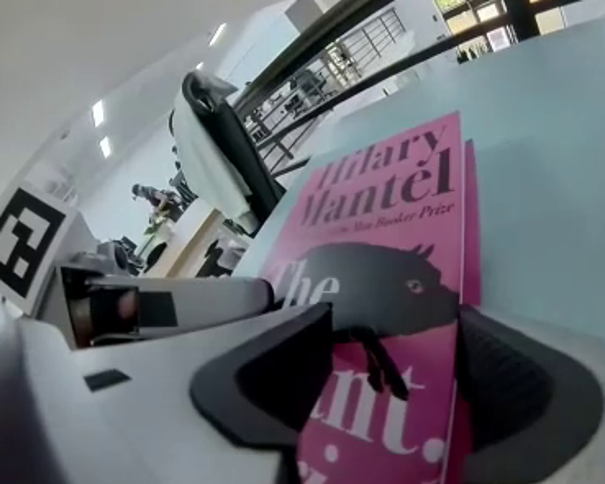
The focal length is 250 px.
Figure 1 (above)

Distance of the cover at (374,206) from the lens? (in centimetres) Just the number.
14.1
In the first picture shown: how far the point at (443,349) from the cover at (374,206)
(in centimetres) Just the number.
8.5
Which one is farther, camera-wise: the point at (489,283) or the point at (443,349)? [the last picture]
point at (489,283)
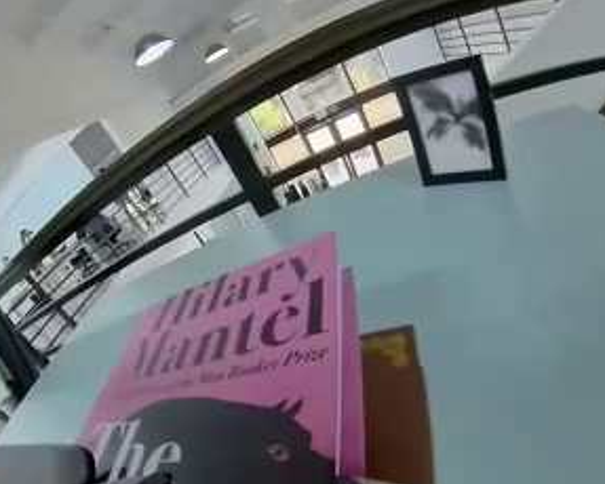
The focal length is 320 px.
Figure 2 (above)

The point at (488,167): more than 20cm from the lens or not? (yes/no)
Yes
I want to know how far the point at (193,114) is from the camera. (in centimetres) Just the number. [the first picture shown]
73.7
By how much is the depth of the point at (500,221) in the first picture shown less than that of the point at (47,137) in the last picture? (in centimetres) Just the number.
340.7
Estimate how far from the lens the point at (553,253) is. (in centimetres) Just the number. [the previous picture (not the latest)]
11.4
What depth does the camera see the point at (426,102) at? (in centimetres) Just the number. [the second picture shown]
39.5
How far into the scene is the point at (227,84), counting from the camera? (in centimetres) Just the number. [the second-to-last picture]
84.2
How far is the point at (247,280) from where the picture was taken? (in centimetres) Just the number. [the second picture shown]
17.5
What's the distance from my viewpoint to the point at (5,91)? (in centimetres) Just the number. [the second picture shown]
297.2
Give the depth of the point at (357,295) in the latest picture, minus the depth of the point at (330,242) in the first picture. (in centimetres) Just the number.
16.7
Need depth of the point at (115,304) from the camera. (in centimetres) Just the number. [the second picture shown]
67.7
